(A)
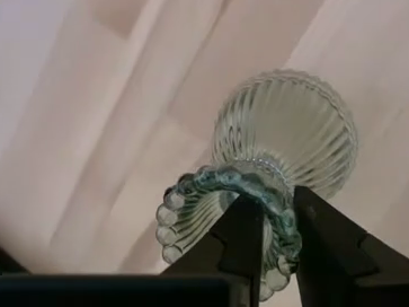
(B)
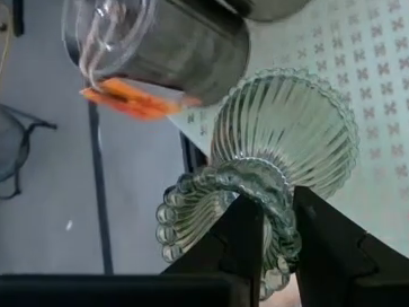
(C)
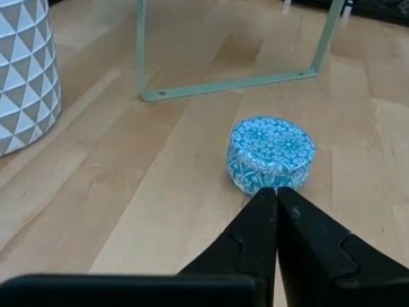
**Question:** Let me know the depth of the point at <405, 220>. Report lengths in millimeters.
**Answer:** 261 millimeters

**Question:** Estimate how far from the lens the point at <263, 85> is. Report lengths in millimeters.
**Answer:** 397 millimeters

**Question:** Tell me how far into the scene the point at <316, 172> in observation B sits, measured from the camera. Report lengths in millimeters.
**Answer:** 130 millimeters

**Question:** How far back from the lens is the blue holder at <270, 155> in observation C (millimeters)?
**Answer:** 248 millimeters

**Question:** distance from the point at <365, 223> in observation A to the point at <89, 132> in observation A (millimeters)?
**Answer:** 184 millimeters

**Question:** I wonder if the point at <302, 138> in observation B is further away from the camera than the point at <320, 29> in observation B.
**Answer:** No

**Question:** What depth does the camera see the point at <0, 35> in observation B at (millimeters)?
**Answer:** 2667 millimeters

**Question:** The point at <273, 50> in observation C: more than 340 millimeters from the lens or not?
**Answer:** Yes

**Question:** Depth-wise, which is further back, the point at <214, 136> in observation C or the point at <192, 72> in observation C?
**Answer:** The point at <192, 72> in observation C

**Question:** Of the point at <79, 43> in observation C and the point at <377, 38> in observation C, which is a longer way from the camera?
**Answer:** The point at <377, 38> in observation C

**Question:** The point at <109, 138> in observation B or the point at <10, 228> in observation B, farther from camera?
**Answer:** The point at <10, 228> in observation B

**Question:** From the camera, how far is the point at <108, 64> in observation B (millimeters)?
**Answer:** 191 millimeters

